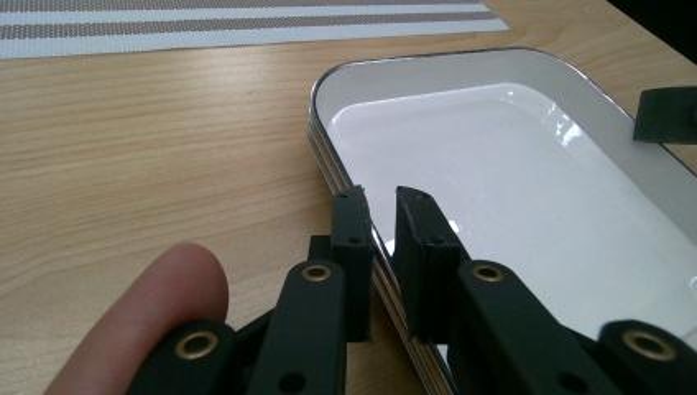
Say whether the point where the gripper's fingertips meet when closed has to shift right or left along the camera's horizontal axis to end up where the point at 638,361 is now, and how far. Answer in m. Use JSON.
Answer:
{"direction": "right", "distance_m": 0.033}

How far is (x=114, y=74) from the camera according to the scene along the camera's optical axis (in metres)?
0.163

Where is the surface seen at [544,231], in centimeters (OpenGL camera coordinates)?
(8.5, -1.4, -15.4)

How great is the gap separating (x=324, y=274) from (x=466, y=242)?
85 millimetres

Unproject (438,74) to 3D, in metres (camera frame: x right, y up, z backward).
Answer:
(0.045, 0.061, -0.178)

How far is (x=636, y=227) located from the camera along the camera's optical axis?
6.49 inches

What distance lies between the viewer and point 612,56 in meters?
0.284

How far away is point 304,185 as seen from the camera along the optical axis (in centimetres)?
15.0

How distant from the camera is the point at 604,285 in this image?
0.460ft

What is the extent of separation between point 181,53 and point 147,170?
76 mm

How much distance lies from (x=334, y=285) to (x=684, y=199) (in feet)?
0.615

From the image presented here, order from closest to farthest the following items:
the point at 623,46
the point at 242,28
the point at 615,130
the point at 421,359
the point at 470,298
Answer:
the point at 470,298 < the point at 421,359 < the point at 615,130 < the point at 242,28 < the point at 623,46

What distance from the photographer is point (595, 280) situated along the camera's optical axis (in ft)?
0.463

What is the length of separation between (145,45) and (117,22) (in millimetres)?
24

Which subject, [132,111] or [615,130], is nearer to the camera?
[132,111]

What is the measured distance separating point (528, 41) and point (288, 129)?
21.1 centimetres

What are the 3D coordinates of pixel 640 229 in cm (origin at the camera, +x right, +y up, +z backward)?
(13.6, -1.5, -16.5)

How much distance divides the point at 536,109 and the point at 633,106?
0.109m

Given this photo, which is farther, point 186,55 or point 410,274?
point 186,55

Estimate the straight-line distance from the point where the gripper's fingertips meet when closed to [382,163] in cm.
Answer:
4.7

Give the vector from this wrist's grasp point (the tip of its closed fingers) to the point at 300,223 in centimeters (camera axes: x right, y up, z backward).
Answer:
(-2.8, -0.2, -2.5)

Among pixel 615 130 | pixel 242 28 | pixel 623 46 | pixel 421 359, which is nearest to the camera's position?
pixel 421 359

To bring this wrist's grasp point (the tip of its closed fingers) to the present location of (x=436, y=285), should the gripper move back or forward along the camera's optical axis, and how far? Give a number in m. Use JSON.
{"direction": "back", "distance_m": 0.040}

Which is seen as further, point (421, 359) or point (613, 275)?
point (613, 275)

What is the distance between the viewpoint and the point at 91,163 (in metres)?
0.135

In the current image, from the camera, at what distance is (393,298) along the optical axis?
0.091 metres

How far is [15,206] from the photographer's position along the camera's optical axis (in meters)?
0.120
